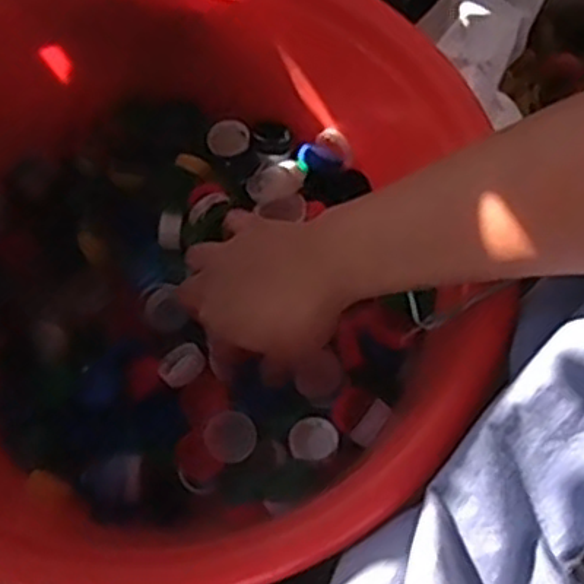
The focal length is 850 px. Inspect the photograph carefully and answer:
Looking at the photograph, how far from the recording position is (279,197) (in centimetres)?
58.0

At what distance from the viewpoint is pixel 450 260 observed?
0.396 m

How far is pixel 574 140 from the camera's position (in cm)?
35.7

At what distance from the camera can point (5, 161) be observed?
586 mm

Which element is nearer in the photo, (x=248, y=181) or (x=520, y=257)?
(x=520, y=257)

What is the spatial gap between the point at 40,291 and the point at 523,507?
1.124 feet

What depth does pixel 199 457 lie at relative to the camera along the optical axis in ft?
1.770

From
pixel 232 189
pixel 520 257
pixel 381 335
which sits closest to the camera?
pixel 520 257

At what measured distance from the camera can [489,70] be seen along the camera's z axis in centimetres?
64.8

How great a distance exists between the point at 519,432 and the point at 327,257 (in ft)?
0.407

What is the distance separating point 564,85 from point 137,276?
0.487 m

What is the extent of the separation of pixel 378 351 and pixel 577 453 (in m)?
0.142

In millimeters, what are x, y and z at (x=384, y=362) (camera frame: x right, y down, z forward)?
(56, 43, 519)

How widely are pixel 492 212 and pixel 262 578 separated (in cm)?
20.0

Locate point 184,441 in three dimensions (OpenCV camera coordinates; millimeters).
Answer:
(-68, 95, 539)

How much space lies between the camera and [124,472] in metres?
0.533

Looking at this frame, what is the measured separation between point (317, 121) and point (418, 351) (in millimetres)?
190

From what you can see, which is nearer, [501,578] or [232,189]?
[501,578]

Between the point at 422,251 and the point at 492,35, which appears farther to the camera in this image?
the point at 492,35

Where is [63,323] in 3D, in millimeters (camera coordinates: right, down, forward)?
(-154, 21, 572)

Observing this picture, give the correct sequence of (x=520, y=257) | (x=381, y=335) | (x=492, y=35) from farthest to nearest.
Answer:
(x=492, y=35), (x=381, y=335), (x=520, y=257)

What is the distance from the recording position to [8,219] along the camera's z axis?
0.584 meters

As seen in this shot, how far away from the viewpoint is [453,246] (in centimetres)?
39.3
